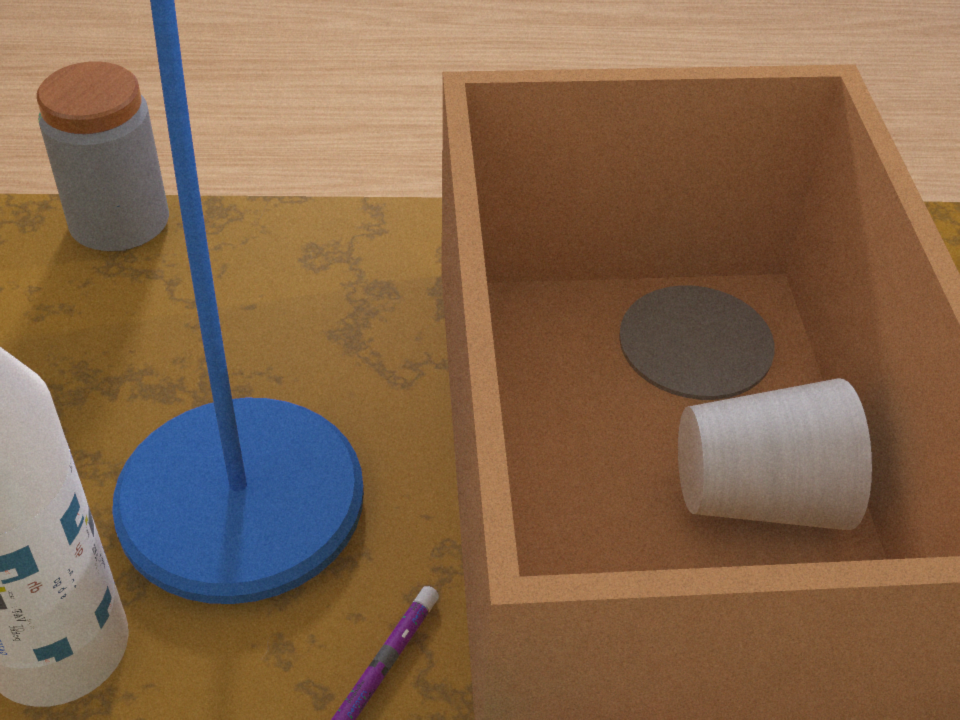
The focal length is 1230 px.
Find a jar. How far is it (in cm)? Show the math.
Location: (103, 155)
Endpoints: (80, 63), (126, 249)
Apparent span = √((126 - 80)² + (249 - 63)²) = 192 px
Actual span ≈ 13.1 cm
Depth = focal length × actual span / apparent span = 1230 × 13.1 / 192 = 83.9 cm
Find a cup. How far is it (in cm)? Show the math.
Location: (779, 456)
Endpoints: (678, 454), (870, 454)
Apparent span = 870 - 678 = 192 px
Actual span ≈ 10.9 cm
Depth = focal length × actual span / apparent span = 1230 × 10.9 / 192 = 69.8 cm
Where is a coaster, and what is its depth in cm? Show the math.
Location: (696, 342)
Endpoints: (621, 323), (772, 361)
Apparent span = √((772 - 621)² + (361 - 323)²) = 156 px
Actual span ≈ 10.4 cm
Depth = focal length × actual span / apparent span = 1230 × 10.4 / 156 = 82.0 cm
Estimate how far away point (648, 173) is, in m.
0.811
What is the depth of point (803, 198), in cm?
83.7
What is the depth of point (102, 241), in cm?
87.4
